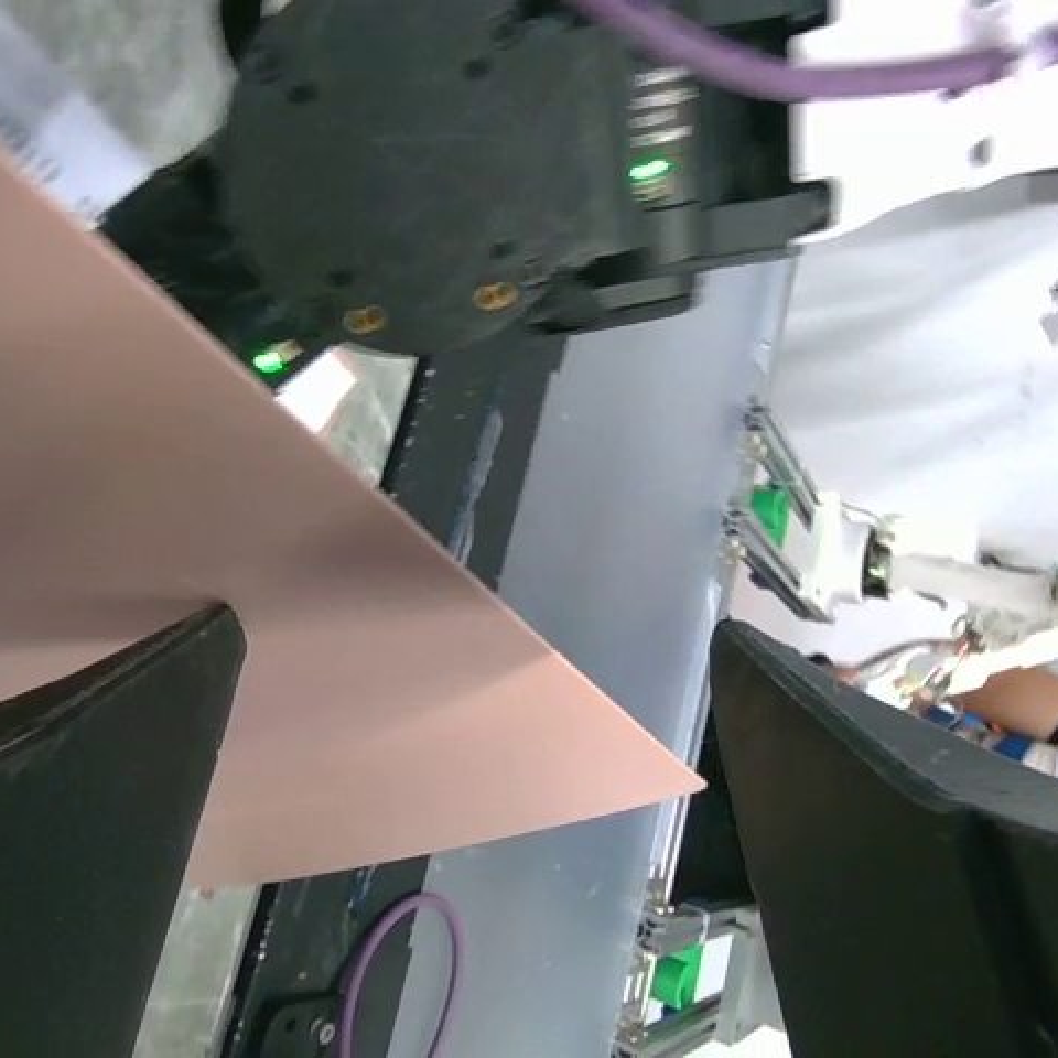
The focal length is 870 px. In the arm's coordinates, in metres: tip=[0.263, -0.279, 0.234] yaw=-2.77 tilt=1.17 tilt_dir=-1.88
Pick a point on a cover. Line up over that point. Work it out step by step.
Cover: pixel (23, 444)
Going straight down, the gripper lands at: (435, 631)
Offset right in the picture ≈ -0.059 m
Offset up in the picture ≈ 0.031 m
Picture right, in the arm's axes = (cos(yaw), sin(yaw)) = (cos(-2.77), sin(-2.77)) = (-0.932, -0.363)
Picture up, in the arm's axes = (-sin(yaw), cos(yaw)) = (0.363, -0.932)
Move = offset right · picture right + offset up · picture up = -0.059 · (-0.932, -0.363) + 0.031 · (0.363, -0.932) = (0.066, -0.007) m
Target = tip + move = (0.263, -0.279) + (0.066, -0.007) = (0.329, -0.286) m
Distance to move = √(0.066² + (-0.007)²) = 0.066 m
Lined up to begin with (within 0.02 m)? 0.066 ≥ 0.02, so no
